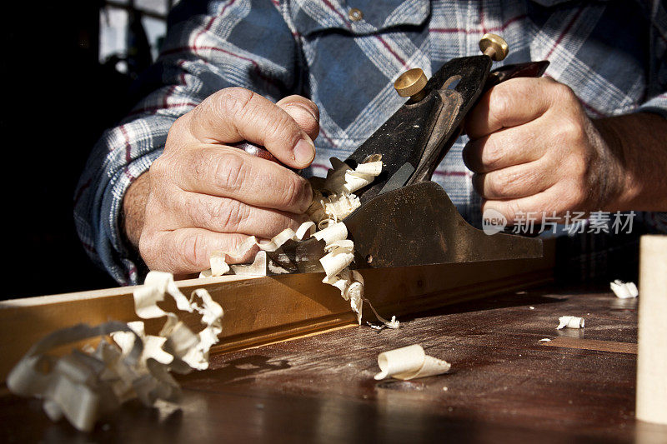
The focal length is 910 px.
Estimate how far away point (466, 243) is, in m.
0.507
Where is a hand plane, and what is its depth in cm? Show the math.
Pixel: (408, 172)
Opposite edges: (366, 266), (501, 39)
Apparent size = √((501 − 366)² + (266 − 39)²) = 264 px
True size ≈ 14.5 cm
Depth = focal length × true size / apparent size = 910 × 14.5 / 264 = 50.0 cm
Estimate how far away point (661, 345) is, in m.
0.319
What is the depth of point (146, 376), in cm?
33.7
